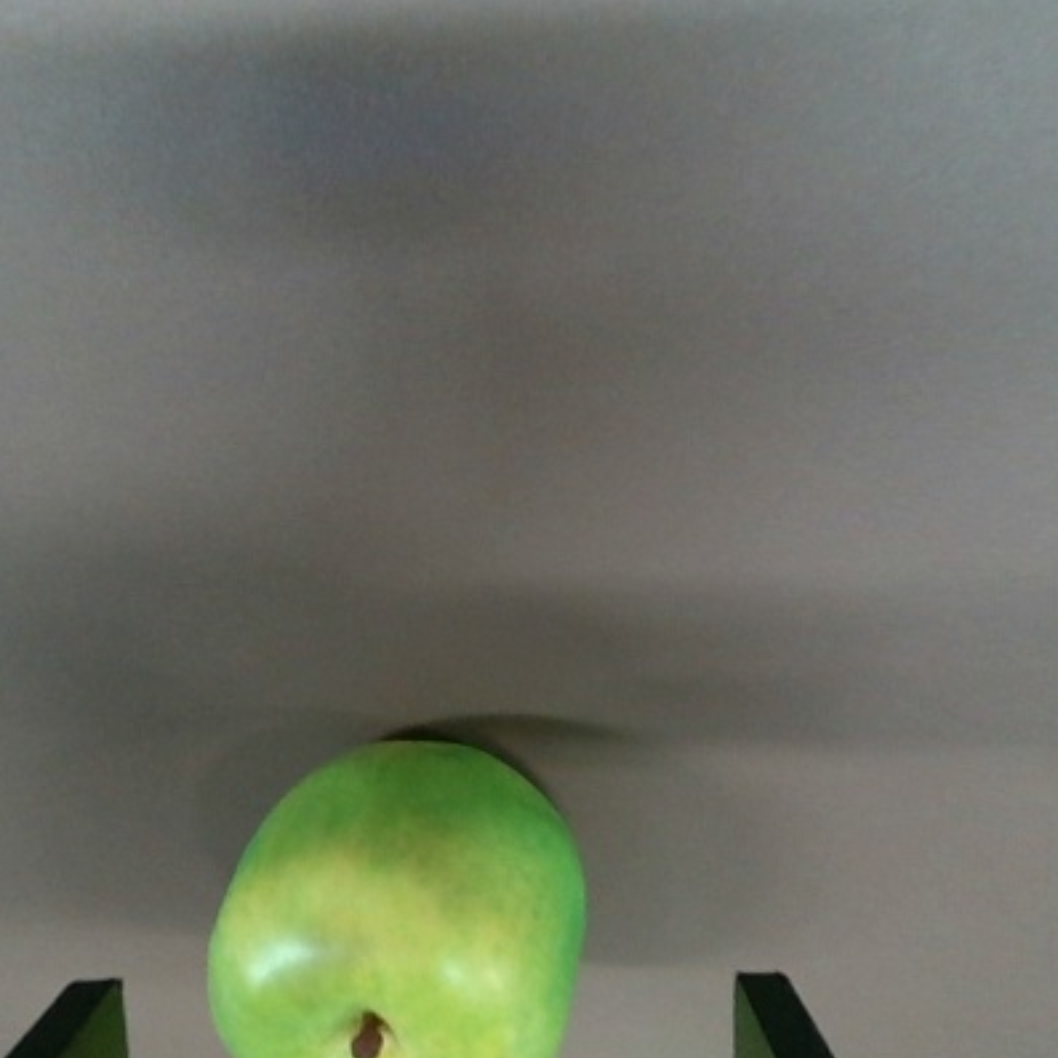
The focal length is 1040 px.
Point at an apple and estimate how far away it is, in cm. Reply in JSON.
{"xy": [403, 939], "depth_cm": 19.3}
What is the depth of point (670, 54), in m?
0.158
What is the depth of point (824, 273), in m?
0.172
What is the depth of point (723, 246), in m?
0.172
